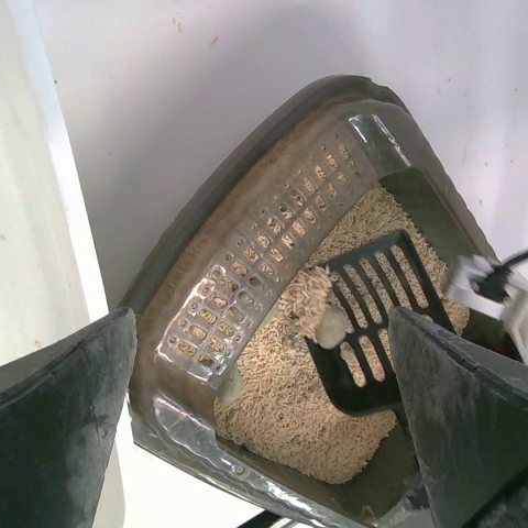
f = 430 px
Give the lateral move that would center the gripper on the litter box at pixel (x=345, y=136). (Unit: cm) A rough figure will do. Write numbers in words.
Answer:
Five centimetres right.
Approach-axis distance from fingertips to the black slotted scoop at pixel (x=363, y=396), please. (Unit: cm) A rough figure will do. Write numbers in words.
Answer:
Four centimetres.
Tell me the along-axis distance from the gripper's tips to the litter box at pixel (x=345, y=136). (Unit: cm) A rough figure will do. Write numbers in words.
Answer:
Twelve centimetres.
